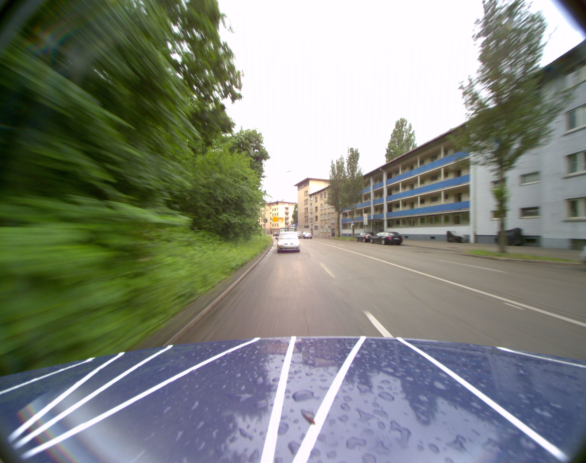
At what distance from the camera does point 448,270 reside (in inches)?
328

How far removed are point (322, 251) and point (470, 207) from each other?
16.4 meters

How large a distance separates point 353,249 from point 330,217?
3651 centimetres

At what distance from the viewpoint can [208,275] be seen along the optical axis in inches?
233

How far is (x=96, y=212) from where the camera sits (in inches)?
180

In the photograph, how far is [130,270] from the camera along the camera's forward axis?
2883 millimetres

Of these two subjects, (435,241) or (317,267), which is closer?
(317,267)

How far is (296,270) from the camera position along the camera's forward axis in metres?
8.75

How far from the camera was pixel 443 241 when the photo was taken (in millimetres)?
23434

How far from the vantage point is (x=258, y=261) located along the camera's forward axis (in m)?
10.7

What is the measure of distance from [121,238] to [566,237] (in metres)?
21.8

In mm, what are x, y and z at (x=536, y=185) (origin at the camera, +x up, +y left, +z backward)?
(3632, -18318, -15547)

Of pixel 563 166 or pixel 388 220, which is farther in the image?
pixel 388 220

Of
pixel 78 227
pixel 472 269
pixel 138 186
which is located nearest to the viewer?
pixel 78 227

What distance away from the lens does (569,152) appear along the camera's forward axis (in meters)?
12.7

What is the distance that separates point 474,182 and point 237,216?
22.3 m

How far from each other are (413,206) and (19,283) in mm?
34915

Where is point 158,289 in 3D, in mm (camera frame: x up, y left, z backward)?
(-747, 1811, -2755)

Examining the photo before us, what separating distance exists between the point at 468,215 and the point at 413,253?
12.9 m

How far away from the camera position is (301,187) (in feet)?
239

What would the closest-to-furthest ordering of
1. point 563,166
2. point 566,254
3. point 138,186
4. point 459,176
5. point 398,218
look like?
point 138,186
point 566,254
point 563,166
point 459,176
point 398,218

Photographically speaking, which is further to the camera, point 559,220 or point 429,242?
point 429,242

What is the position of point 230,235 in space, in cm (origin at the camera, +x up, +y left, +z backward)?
(-11, 457, -1476)
